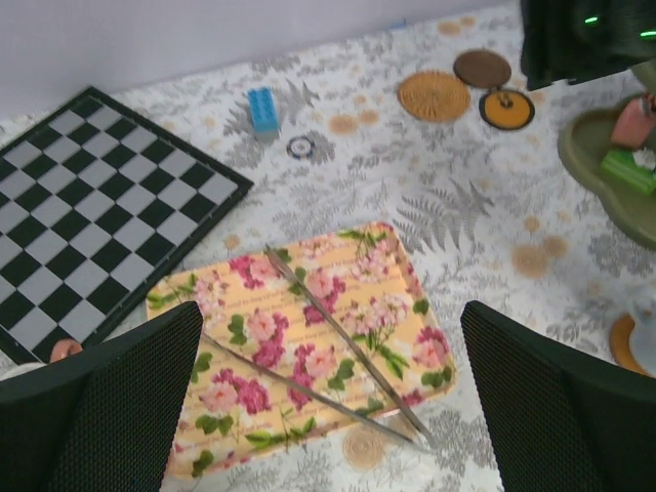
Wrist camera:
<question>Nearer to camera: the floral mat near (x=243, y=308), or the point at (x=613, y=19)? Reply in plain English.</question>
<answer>Looks like the point at (x=613, y=19).</answer>
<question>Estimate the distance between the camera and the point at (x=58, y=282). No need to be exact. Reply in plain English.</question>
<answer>Somewhere near 19 in.</answer>
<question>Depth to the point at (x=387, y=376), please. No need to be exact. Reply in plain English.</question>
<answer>18 in, roughly.</answer>
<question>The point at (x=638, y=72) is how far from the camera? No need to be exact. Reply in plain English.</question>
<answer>19 in.</answer>
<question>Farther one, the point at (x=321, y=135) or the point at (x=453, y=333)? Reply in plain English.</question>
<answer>The point at (x=321, y=135) is farther.</answer>
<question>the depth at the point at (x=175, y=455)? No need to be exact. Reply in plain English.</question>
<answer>It's about 16 in away.</answer>
